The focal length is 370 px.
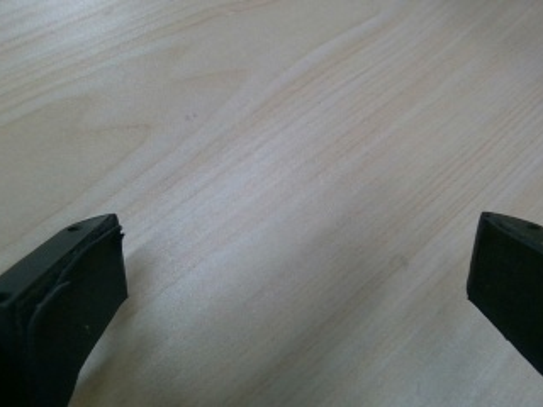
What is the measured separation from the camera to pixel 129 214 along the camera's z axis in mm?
110

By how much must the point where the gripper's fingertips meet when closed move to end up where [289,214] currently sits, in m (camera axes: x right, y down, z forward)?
(0.000, -0.004, 0.006)

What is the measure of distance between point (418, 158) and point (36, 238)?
5.07 inches

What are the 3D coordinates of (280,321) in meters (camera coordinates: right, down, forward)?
(0.003, 0.034, 0.107)

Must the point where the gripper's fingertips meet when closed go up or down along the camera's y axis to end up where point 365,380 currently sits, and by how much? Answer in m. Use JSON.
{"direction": "down", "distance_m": 0.043}

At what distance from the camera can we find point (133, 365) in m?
0.096

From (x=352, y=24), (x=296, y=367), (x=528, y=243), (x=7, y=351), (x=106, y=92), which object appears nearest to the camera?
(x=7, y=351)

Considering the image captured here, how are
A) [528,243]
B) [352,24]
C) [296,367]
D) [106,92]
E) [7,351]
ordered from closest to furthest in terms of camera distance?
1. [7,351]
2. [528,243]
3. [296,367]
4. [106,92]
5. [352,24]

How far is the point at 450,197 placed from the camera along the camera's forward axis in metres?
0.133

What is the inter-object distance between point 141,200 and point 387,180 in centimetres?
8.3

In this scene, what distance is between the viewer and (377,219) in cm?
12.5

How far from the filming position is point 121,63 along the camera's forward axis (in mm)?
129

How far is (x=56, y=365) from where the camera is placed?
6.2 cm

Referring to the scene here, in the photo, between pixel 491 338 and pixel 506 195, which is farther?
pixel 506 195

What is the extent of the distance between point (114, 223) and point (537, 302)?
90mm

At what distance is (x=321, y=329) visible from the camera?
10.8 centimetres

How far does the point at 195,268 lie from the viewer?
108mm

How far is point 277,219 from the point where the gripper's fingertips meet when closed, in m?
0.006

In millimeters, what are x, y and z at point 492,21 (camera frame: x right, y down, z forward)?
(103, -85, 174)

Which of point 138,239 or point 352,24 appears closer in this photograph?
point 138,239

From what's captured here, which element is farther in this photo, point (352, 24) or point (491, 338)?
point (352, 24)

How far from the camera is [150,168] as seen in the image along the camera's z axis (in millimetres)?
117

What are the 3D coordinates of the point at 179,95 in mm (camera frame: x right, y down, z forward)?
(-32, -38, 128)

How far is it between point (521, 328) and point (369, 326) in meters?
0.041

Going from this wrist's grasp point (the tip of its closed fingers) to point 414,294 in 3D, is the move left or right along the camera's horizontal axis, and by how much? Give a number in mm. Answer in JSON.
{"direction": "right", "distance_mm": 39}

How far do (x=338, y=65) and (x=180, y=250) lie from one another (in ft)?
0.311
